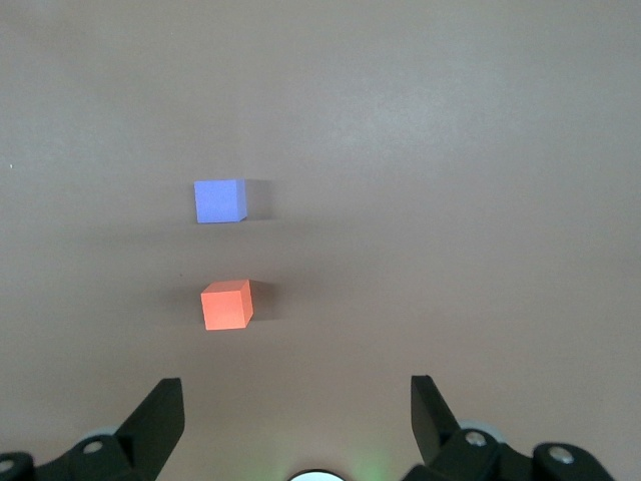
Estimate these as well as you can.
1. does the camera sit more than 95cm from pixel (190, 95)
Nope.
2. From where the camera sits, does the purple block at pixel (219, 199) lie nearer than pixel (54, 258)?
Yep.
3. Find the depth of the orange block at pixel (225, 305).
Roughly 59.3cm.
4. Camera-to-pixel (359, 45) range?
Roughly 56.5cm.
